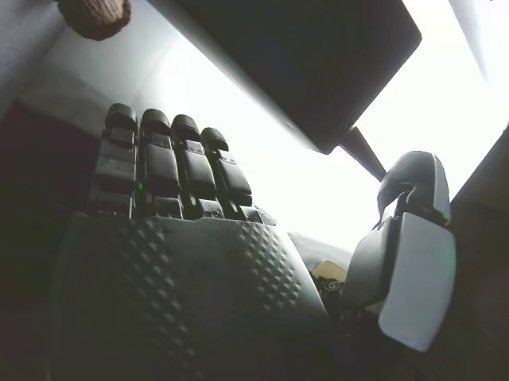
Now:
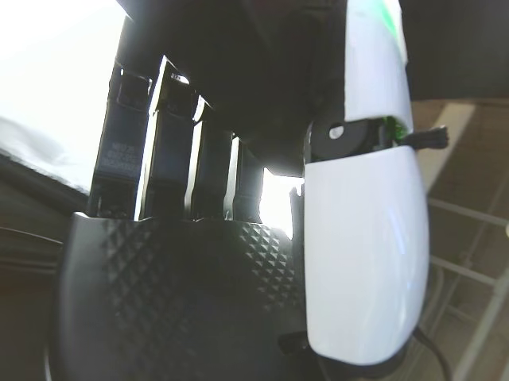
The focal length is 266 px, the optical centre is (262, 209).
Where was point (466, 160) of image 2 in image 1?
out of view
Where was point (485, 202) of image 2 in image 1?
out of view
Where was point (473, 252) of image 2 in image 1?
out of view
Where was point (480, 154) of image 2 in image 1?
out of view
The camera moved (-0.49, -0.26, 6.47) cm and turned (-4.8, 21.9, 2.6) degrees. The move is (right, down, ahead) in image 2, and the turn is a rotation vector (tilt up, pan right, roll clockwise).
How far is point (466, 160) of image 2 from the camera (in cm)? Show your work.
Same point in image 1: out of view, so can't triangulate
Depth ≈ 227.8 cm
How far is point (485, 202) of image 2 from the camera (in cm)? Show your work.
Same point in image 1: out of view, so can't triangulate
Depth ≈ 219.8 cm
